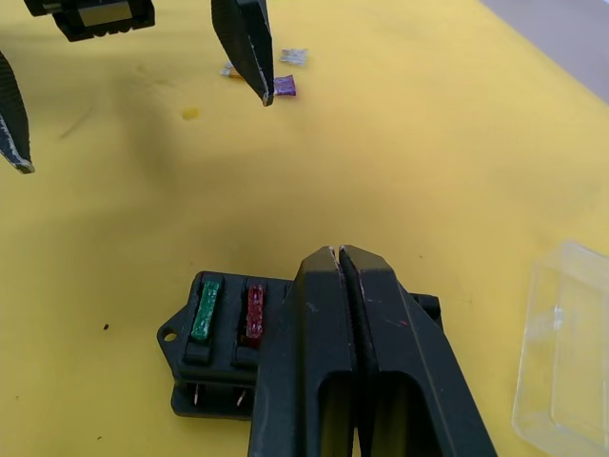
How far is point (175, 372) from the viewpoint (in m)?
0.118

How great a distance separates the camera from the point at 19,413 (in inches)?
4.83

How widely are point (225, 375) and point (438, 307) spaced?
75mm

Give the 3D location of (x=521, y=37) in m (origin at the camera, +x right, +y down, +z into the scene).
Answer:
(0.209, -0.185, 0.357)

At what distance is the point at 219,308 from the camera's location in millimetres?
129

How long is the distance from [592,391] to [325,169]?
0.153 m

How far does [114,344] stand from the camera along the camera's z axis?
0.140 m

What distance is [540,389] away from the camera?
149 millimetres

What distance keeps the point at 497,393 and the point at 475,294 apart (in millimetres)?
44

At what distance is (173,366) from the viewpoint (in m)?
0.119

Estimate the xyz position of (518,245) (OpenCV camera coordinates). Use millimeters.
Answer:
(113, 8, 198)

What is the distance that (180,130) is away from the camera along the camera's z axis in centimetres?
20.8

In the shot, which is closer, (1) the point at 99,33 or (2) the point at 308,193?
(1) the point at 99,33

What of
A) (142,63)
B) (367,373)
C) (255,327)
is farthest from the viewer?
(142,63)

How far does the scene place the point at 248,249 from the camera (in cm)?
17.2

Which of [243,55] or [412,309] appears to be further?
[243,55]

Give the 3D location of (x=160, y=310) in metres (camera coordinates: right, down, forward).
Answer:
(-0.058, 0.033, 0.150)

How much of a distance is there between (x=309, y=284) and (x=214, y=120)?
0.170 m

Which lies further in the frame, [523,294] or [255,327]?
[523,294]

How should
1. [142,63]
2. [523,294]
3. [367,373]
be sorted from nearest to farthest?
1. [367,373]
2. [523,294]
3. [142,63]

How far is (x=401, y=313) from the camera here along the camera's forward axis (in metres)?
0.068

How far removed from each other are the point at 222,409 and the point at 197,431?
1.3 cm

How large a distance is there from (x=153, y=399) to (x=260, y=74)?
118mm
